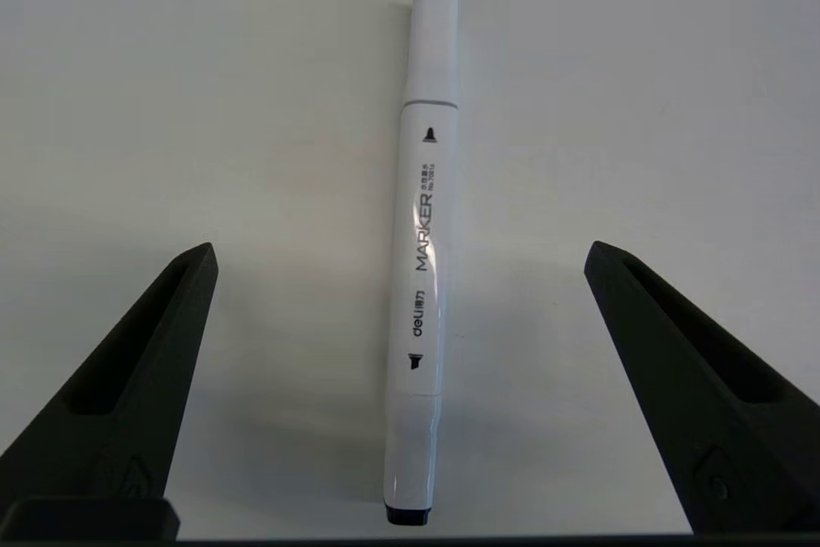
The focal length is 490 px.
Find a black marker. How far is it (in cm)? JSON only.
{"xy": [428, 152], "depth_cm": 14.3}
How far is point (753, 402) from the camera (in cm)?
7.8
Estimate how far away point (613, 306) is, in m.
0.11
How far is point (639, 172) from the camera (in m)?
0.16
